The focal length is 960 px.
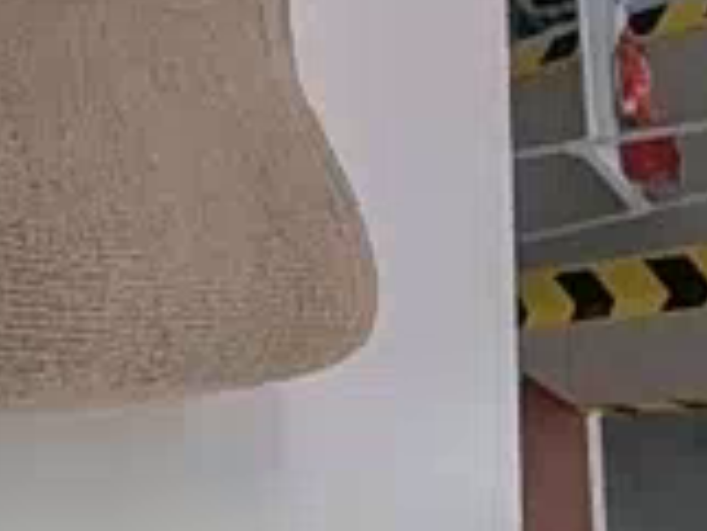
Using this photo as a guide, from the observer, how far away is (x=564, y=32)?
245.8 centimetres

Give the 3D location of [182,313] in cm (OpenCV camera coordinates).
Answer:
(-4.3, 1.2, 23.4)

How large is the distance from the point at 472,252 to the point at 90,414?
0.875 feet

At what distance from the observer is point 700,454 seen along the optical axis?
13.287ft

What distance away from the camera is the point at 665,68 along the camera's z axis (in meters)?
2.291

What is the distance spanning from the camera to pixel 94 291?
0.212 metres

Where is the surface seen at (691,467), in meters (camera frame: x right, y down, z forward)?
(1.198, 0.724, 3.902)

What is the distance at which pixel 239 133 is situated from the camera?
0.273m

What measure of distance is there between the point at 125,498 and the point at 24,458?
0.124ft

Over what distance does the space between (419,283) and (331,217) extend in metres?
0.152

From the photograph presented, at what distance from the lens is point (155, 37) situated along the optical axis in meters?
0.254

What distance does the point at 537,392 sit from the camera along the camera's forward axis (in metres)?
2.792

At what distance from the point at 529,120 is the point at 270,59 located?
7.190ft

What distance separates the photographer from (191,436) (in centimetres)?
29.4

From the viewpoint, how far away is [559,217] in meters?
2.238

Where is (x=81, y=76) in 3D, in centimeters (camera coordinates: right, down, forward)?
(-6.7, -4.7, 22.7)

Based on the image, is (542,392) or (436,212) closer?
(436,212)

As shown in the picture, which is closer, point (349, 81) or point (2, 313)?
point (2, 313)

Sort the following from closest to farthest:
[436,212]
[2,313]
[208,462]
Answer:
[2,313], [208,462], [436,212]

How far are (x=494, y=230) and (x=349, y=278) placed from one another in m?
0.240

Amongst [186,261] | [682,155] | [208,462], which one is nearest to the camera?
[186,261]

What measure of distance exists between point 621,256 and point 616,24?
1.636 ft

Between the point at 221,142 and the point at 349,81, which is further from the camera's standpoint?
the point at 349,81
